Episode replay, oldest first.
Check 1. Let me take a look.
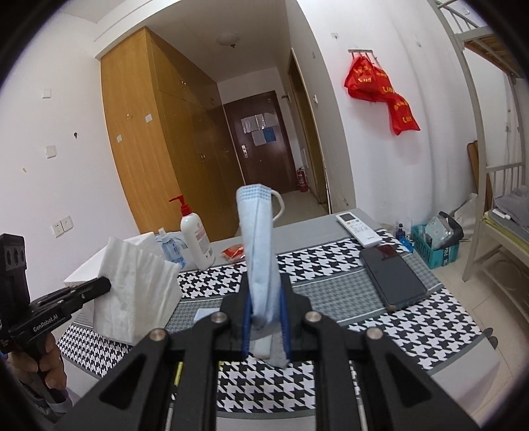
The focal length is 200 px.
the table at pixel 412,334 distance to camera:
0.186m.
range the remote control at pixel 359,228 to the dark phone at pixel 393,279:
0.191m.
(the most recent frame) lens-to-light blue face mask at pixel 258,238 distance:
0.110m.
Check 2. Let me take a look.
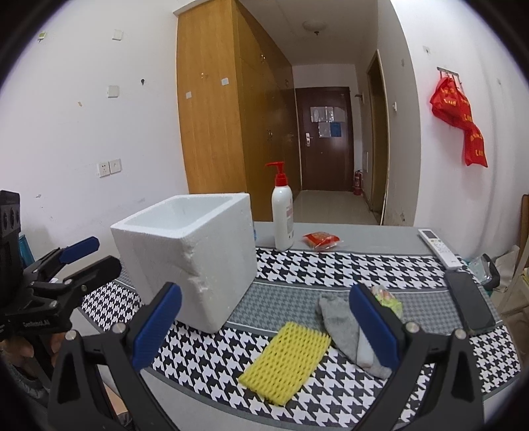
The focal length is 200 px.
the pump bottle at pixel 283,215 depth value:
0.434m.
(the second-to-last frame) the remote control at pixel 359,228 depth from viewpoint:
0.449m.
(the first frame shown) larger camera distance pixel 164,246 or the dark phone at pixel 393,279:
Pixel 164,246.
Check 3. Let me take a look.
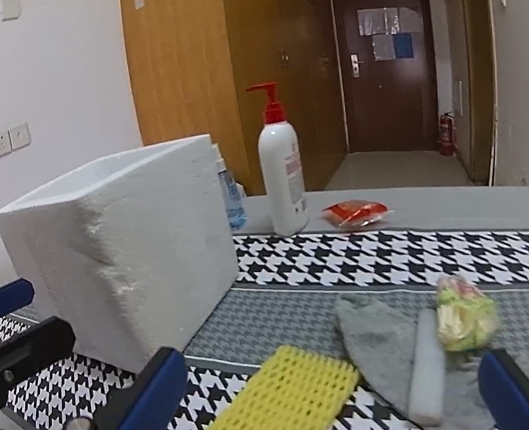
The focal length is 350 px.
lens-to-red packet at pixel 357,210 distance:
0.437m.
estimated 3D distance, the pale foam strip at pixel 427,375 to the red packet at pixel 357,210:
0.266m.
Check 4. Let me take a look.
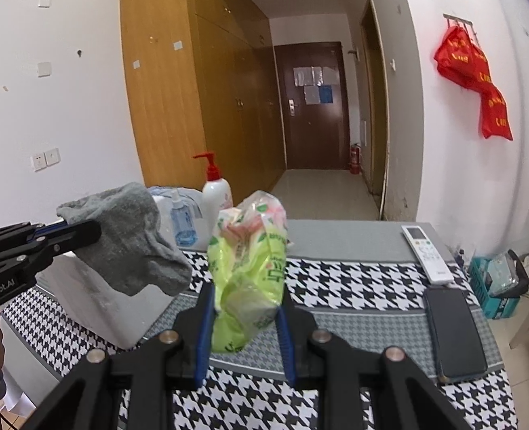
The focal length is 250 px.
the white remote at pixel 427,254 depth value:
0.375m.
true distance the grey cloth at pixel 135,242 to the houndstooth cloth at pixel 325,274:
0.310m.
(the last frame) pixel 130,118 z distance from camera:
1.501m.
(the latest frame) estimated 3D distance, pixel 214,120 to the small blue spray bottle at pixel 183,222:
1.268m.
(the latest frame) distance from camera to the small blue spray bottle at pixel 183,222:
0.515m.
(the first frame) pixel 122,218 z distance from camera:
1.438m.
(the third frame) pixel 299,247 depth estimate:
0.431m.
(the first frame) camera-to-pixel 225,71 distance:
2.809m.
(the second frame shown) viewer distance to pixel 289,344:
0.224m.
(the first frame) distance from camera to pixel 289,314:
0.079m.
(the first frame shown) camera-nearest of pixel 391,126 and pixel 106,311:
Pixel 106,311.
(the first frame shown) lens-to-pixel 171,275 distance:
0.259m.
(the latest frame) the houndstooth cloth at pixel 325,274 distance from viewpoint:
0.399m.
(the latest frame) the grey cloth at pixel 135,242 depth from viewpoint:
0.182m.
